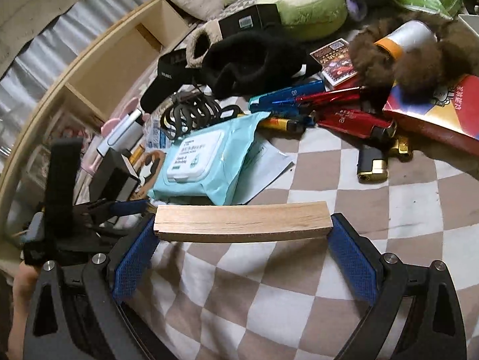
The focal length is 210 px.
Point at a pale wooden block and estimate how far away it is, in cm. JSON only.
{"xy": [241, 221], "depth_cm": 10.4}
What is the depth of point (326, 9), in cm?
21.0
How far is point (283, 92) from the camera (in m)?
0.220
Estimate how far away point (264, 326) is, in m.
0.101
